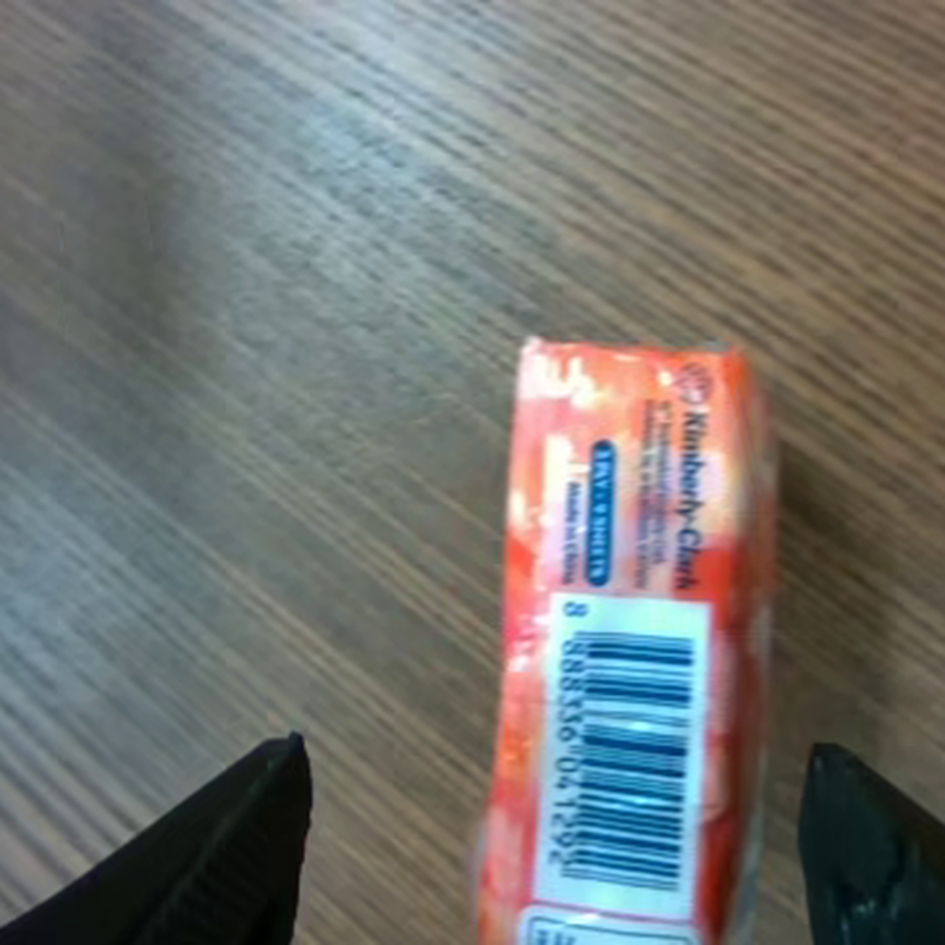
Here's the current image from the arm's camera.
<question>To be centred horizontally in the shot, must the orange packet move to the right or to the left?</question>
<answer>left</answer>
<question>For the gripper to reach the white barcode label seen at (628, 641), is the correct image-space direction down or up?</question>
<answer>up</answer>
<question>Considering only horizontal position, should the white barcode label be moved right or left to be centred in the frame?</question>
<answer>left</answer>
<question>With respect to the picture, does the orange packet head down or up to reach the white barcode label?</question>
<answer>up</answer>
